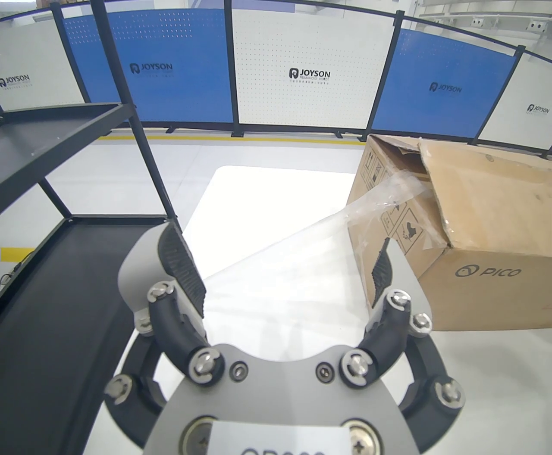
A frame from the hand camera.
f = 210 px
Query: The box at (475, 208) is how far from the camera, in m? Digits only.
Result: 0.174
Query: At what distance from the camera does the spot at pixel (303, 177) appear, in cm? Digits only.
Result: 52.1
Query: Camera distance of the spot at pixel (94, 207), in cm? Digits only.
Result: 124.0
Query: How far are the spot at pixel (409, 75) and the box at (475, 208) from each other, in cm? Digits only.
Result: 250.0
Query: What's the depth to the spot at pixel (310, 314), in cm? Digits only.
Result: 27.4
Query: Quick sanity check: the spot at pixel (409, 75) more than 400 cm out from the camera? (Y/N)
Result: N
